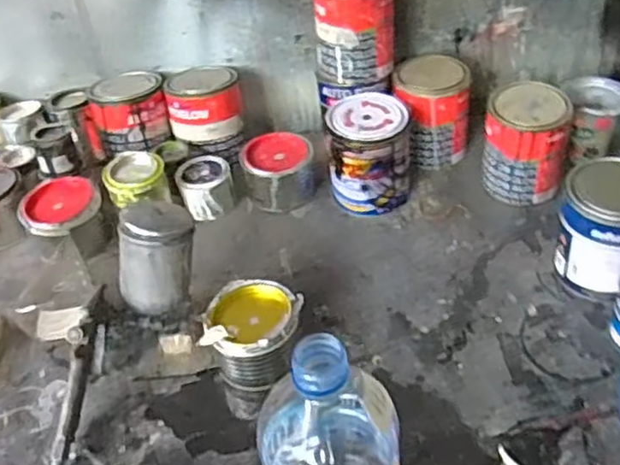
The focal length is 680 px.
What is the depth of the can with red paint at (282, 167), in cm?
95.1
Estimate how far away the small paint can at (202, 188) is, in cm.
94.5
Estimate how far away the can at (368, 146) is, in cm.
92.1
